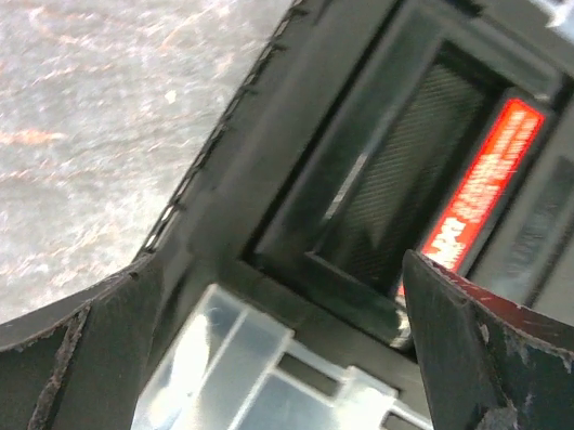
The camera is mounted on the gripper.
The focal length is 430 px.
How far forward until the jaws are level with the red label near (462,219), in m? Estimated 0.019 m.
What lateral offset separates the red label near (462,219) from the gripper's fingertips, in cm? Just about 6.8 cm right.
